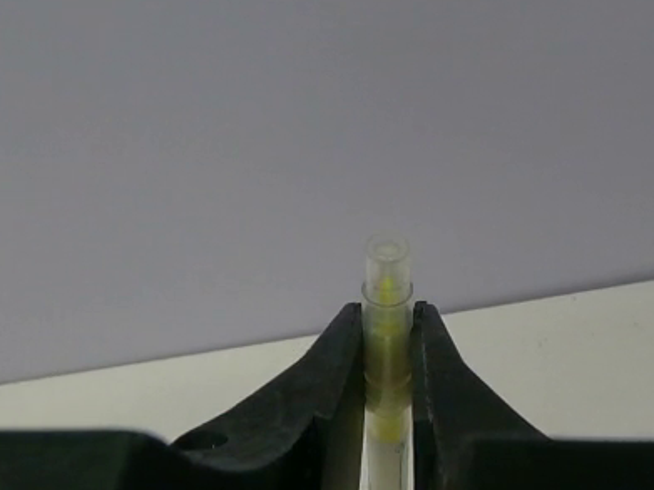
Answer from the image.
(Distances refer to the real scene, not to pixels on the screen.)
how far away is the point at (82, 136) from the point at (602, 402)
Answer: ~332 mm
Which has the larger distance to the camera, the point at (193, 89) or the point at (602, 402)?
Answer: the point at (602, 402)
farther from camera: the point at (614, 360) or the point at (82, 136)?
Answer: the point at (614, 360)
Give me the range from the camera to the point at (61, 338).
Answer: ~437 mm
